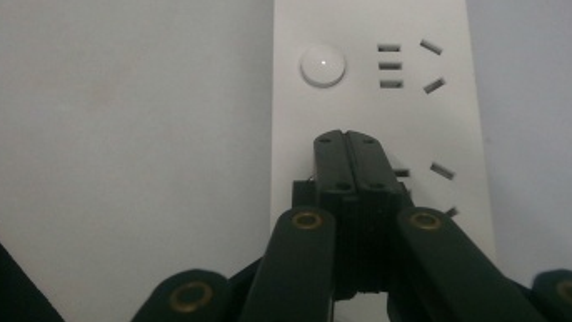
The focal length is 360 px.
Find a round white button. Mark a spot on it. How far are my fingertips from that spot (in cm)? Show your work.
Where the fingertips would meet: at (331, 167), depth ≈ 11.2 cm
Round white button: at (322, 65), depth ≈ 11.6 cm
Ahead = object depth - fingertip depth = 11.6 - 11.2 = 0.4 cm
Right of the fingertips ≈ -0.2 cm
Down from the fingertips ≈ -3.2 cm
Total distance = √(ahead² + right² + down²) = √(0.4² + (-0.2)² + (-3.2)²) = 3.2 cm
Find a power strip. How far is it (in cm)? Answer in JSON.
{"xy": [367, 40], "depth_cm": 12.1}
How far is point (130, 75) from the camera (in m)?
0.148
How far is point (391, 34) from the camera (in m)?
0.121
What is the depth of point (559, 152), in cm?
15.0
